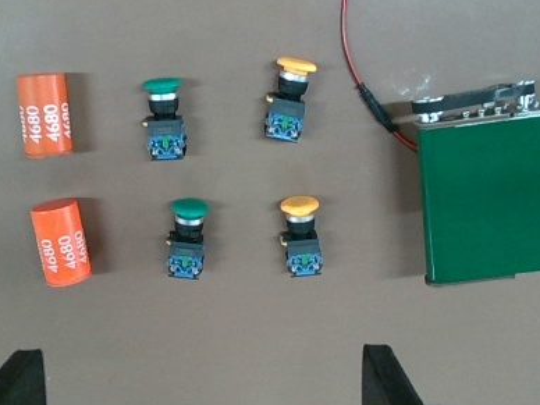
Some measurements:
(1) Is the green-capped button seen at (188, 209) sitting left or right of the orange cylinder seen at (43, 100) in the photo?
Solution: right
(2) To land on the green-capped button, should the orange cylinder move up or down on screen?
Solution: down
